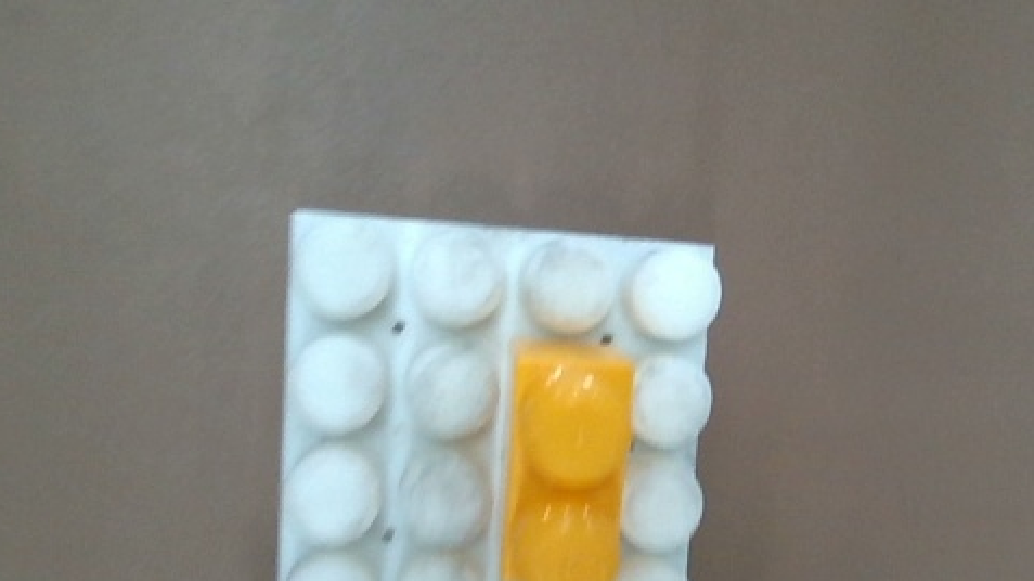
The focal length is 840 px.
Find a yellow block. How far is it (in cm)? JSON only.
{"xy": [569, 473], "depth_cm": 20.7}
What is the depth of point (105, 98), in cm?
23.7
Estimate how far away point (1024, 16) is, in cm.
28.1
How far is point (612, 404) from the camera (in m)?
0.207
